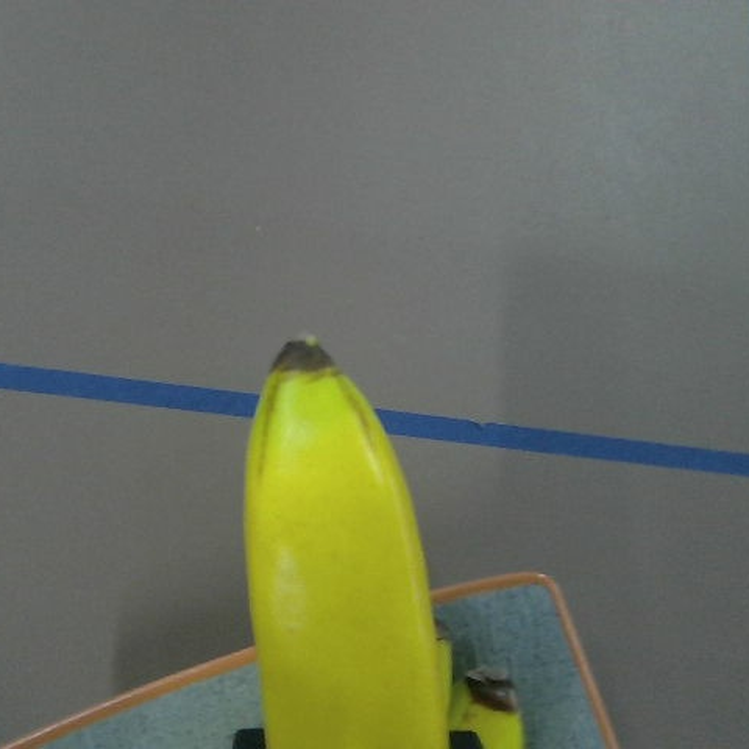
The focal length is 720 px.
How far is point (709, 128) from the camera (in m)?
0.318
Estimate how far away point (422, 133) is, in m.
0.307
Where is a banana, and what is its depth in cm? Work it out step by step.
Location: (342, 620)
Endpoints: (247, 559), (419, 537)
Size in pixels = √((419 - 247)² + (559 - 537)²) = 173 px
Actual size ≈ 3.5 cm
Depth = focal length × actual size / size in pixels = 720 × 3.5 / 173 = 14.6 cm
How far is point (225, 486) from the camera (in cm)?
28.2
